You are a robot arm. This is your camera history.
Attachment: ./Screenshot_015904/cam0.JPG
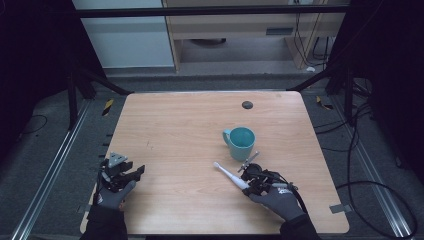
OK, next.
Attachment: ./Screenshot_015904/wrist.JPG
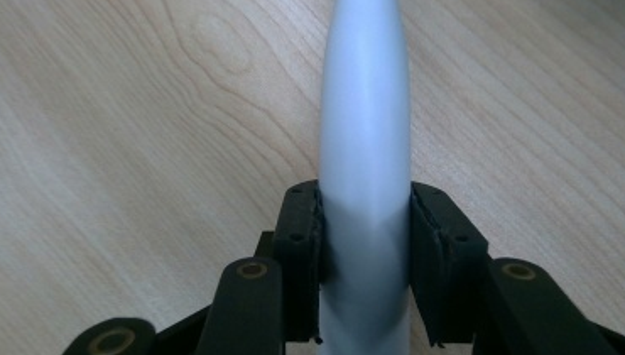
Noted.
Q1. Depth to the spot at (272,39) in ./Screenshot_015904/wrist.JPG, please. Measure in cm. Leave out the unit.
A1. 12.0

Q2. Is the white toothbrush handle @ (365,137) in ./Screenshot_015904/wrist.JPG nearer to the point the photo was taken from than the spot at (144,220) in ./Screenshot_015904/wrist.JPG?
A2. yes

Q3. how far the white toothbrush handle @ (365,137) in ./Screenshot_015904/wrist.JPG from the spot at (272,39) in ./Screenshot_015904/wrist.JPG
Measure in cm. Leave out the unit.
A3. 5.6

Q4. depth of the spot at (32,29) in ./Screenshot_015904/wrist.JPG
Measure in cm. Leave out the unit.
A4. 12.8

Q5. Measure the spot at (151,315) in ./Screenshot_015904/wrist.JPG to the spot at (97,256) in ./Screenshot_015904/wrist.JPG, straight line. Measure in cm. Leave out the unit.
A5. 2.7

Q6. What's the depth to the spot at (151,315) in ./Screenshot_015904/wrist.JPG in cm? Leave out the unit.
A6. 12.1

